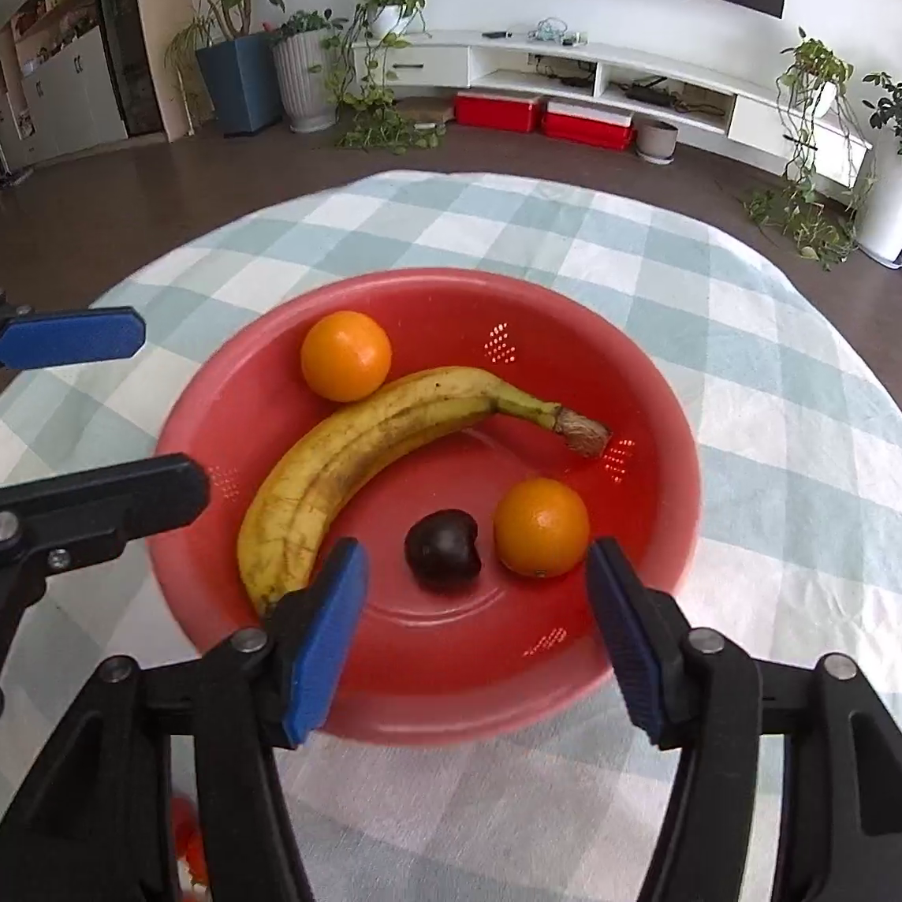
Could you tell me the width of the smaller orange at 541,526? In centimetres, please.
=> 3.6 centimetres
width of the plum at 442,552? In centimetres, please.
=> 2.7 centimetres
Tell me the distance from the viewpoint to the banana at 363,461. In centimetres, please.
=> 19.2 centimetres
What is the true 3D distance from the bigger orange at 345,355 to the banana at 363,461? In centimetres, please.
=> 4.4 centimetres
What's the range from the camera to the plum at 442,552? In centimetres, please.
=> 17.0 centimetres
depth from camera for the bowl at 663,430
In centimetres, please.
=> 16.4 centimetres
